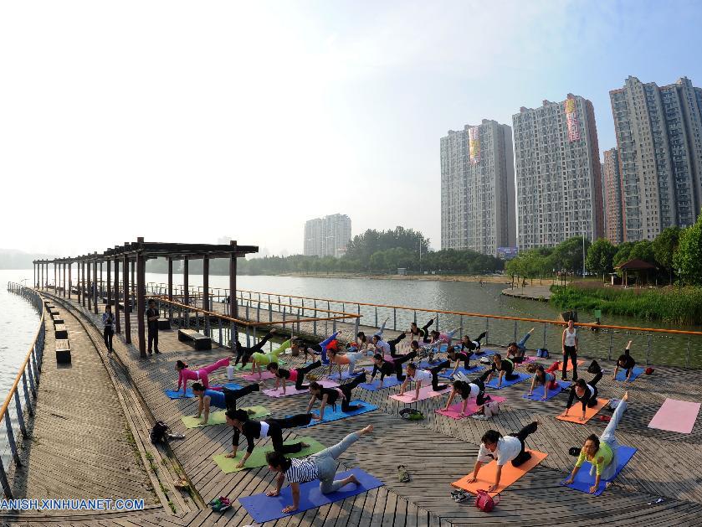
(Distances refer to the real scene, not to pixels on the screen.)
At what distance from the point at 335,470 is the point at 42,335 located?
43.3 ft

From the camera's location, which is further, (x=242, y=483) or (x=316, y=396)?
(x=316, y=396)

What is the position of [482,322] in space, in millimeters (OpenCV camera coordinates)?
(9219, 4134, 29828)

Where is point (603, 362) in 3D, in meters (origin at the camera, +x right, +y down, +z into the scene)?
(7.69, 3.02, 12.96)

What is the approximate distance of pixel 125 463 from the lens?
6.76 meters

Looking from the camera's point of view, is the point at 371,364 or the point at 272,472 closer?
the point at 272,472

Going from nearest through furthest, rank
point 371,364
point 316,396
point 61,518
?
point 61,518 → point 316,396 → point 371,364

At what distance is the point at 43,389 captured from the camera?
35.0 feet

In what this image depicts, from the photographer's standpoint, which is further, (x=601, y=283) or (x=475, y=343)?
(x=601, y=283)

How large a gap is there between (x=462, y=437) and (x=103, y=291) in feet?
145

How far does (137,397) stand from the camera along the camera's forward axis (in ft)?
33.4

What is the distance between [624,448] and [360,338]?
29.2ft

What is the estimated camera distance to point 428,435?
24.5ft

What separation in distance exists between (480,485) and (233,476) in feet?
11.2

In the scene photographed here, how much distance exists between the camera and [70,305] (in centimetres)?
3484

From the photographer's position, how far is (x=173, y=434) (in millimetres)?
7523

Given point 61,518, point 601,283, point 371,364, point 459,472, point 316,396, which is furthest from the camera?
point 601,283

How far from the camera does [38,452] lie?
705cm

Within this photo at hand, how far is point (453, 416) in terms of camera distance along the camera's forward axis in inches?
328

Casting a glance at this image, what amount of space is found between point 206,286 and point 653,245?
60.4m

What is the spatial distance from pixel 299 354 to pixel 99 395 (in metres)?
5.87

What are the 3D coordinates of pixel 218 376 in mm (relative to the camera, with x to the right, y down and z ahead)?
(-3602, 3085, 11520)

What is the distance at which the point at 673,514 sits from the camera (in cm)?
507
